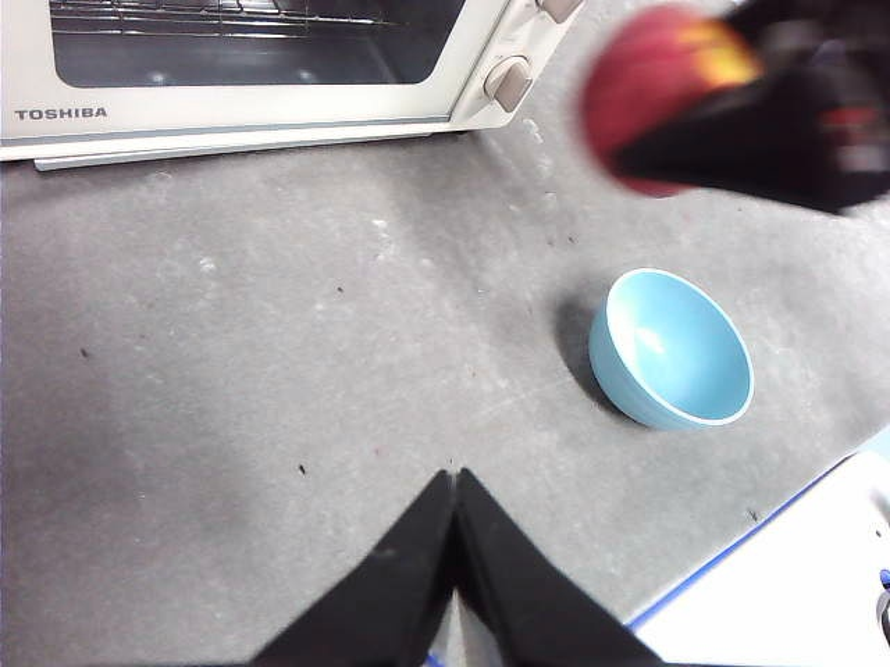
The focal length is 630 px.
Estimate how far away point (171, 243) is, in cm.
37.9
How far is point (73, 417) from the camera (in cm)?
30.9
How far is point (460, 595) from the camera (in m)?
0.10
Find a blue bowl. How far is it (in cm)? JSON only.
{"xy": [675, 348], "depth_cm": 49.1}
